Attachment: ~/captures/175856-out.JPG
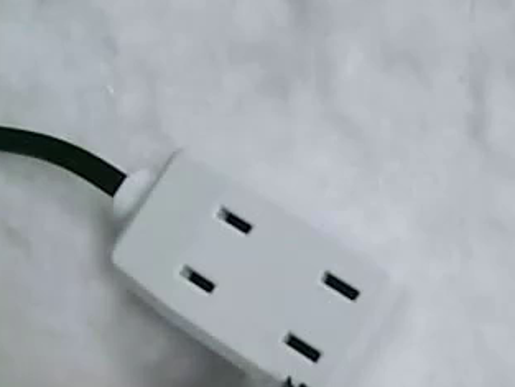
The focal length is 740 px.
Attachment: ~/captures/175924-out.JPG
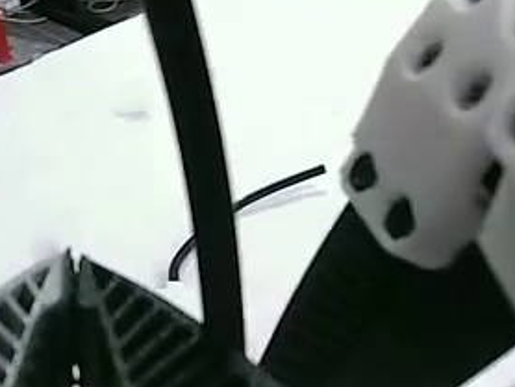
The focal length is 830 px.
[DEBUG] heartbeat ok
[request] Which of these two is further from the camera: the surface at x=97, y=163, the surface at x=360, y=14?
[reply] the surface at x=360, y=14
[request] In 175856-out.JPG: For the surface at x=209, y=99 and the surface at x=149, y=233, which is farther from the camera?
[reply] the surface at x=209, y=99
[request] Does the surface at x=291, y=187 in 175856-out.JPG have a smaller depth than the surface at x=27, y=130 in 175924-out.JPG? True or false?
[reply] true
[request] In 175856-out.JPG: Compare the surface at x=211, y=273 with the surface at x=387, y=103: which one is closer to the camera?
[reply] the surface at x=211, y=273
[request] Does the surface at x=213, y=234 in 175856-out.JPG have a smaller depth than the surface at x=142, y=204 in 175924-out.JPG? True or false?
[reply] true
